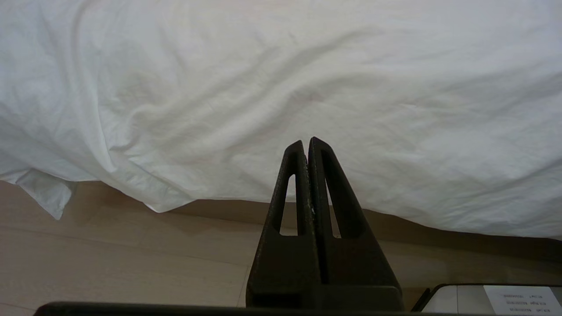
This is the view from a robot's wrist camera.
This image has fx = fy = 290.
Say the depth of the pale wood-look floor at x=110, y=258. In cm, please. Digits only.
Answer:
81.1
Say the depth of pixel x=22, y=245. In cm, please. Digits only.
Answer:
85.7
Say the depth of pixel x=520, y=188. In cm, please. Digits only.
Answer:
37.7
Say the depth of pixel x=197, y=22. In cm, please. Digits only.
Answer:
41.6
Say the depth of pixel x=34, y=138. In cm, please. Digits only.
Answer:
49.2
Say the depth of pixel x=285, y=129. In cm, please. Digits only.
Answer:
40.6
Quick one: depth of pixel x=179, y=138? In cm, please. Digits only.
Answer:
43.9
